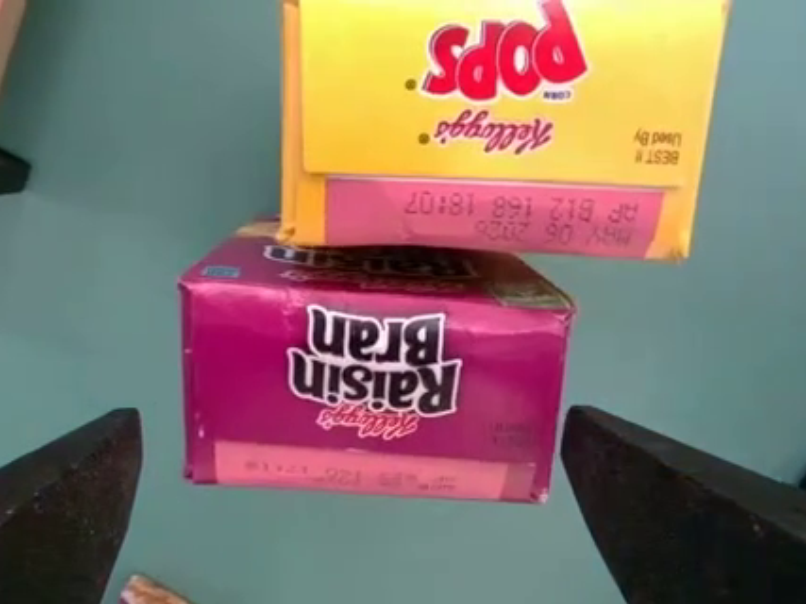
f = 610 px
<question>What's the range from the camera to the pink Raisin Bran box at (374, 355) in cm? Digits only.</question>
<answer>9.9</answer>
